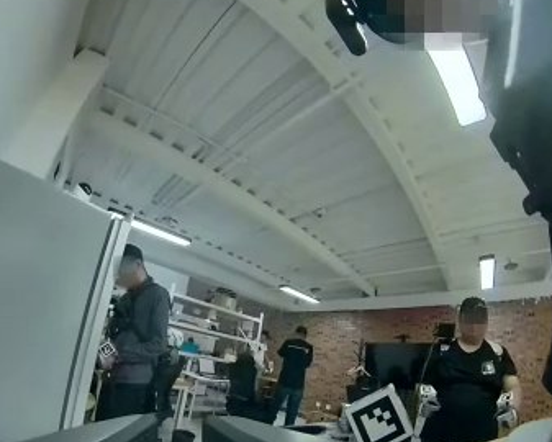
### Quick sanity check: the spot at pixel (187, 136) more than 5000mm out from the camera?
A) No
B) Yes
A

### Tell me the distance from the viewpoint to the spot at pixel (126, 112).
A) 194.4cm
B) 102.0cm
A

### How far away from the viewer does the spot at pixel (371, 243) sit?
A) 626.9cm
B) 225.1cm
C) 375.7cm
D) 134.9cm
C

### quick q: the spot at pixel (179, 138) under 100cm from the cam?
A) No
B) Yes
A

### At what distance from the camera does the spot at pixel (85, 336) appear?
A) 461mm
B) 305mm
A

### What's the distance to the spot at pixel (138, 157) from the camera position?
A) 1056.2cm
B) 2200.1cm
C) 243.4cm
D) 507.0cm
C

